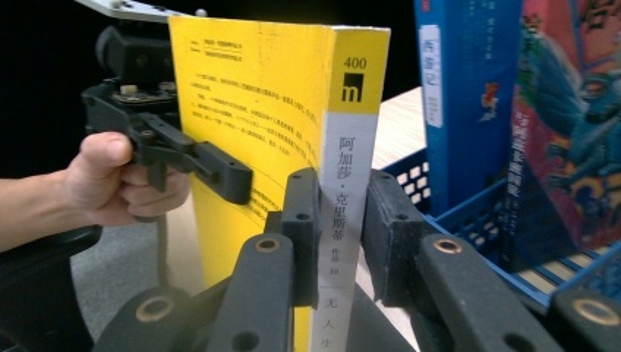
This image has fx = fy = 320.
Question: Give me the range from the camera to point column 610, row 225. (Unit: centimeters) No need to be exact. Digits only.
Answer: 28

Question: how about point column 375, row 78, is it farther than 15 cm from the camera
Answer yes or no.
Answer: no

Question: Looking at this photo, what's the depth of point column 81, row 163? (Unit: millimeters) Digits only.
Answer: 218

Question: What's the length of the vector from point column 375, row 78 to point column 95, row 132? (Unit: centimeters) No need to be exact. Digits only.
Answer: 21

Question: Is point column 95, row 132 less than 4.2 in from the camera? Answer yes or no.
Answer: no

